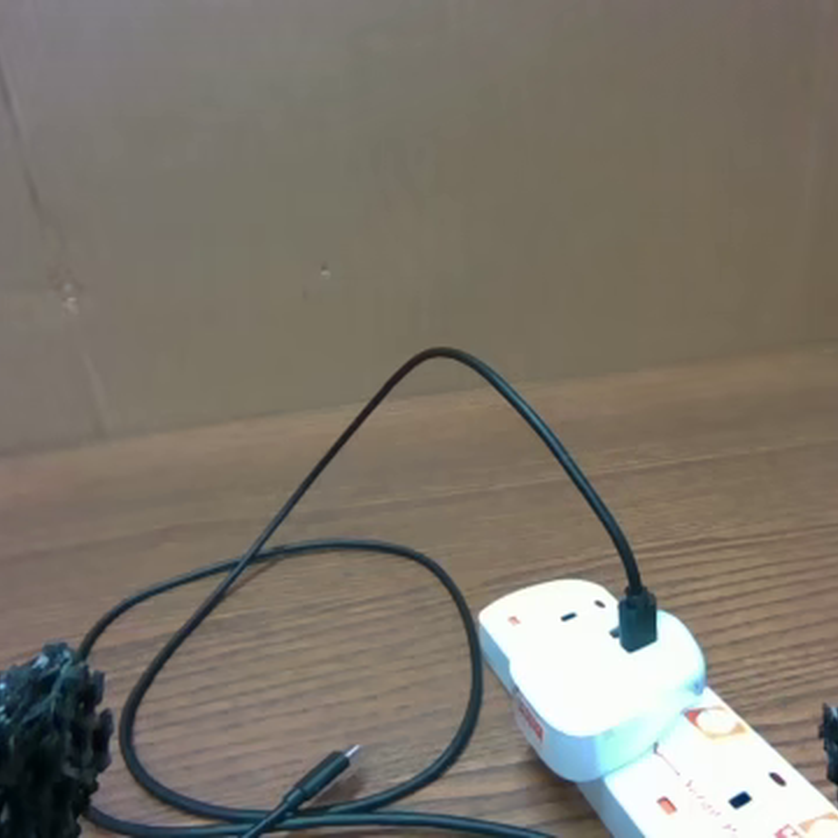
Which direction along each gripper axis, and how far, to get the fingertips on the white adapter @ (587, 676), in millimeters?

The fingertips will meet the white adapter @ (587, 676) after a gripper-frame move of 37 mm right, 126 mm down and 136 mm forward.

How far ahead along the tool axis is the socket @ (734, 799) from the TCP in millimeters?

103 mm from the fingertips.

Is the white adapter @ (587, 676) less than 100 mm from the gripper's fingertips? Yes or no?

no

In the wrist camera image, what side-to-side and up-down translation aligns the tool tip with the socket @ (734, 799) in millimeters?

Move the gripper 83 mm right and 148 mm down.

